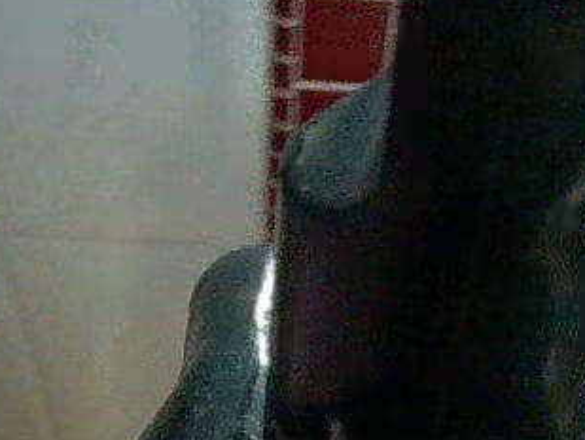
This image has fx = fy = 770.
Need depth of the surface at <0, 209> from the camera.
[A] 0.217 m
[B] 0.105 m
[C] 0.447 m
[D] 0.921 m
C
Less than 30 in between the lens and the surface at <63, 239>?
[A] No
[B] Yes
B
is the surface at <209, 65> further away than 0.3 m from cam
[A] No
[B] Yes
B
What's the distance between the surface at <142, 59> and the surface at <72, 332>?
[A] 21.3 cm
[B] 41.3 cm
A
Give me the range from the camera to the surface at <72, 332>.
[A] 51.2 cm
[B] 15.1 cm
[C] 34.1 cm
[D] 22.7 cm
A
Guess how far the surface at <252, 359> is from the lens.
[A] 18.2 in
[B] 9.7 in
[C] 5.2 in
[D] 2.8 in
D
